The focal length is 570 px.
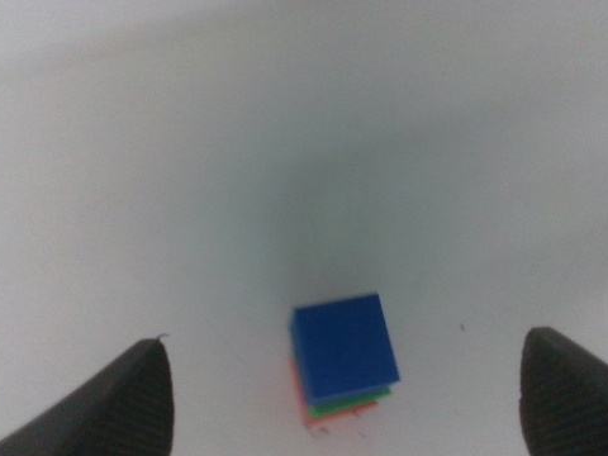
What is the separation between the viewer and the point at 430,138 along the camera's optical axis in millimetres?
529

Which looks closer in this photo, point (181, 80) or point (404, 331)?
point (404, 331)

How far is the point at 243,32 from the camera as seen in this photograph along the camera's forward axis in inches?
21.44

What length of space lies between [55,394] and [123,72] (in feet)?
0.90

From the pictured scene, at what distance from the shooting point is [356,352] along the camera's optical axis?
1.002ft

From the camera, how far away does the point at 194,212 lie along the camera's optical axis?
478 mm

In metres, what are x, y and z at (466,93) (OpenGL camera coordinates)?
(0.158, 0.131, -0.552)

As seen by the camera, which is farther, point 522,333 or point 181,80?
point 181,80

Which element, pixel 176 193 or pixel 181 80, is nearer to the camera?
pixel 176 193

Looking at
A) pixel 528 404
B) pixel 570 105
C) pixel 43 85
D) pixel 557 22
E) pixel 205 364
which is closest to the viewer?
pixel 528 404

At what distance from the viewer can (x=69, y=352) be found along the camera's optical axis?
16.97 inches

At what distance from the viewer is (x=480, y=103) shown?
0.55 m

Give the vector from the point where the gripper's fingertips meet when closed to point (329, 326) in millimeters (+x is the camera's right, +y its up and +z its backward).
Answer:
(5, -22, -190)

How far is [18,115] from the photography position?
0.49 m

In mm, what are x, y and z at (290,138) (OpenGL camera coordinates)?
(-12, 80, -512)

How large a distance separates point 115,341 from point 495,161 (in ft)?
1.19

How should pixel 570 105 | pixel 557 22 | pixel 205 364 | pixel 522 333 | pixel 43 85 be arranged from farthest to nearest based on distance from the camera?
pixel 557 22 → pixel 570 105 → pixel 43 85 → pixel 522 333 → pixel 205 364

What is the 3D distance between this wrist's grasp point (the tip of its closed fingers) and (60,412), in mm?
55

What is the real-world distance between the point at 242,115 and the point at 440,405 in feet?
0.97

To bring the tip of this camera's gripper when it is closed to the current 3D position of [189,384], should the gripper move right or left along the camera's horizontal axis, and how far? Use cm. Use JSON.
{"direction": "left", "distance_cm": 9.3}

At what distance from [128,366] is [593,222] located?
0.50 metres

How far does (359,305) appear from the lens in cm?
31.6

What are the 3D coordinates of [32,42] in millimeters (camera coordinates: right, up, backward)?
(-216, 148, -470)

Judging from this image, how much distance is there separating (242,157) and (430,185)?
16.8cm

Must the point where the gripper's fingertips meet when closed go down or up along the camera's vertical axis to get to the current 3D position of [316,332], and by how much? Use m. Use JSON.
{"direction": "down", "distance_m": 0.025}

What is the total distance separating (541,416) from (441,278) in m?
0.38

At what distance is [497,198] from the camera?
1.676 ft
